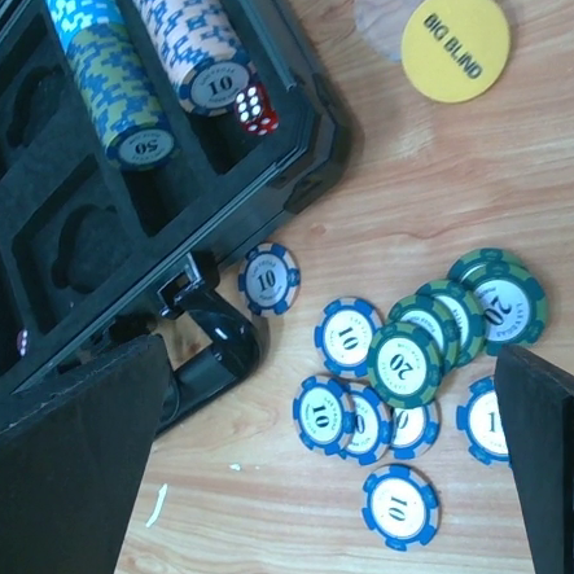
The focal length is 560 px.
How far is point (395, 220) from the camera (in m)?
0.267
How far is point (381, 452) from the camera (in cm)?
25.9
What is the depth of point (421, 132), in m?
0.261
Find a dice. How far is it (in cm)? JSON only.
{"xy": [258, 118], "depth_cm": 25.1}
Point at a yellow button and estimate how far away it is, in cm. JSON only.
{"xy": [458, 26], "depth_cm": 24.1}
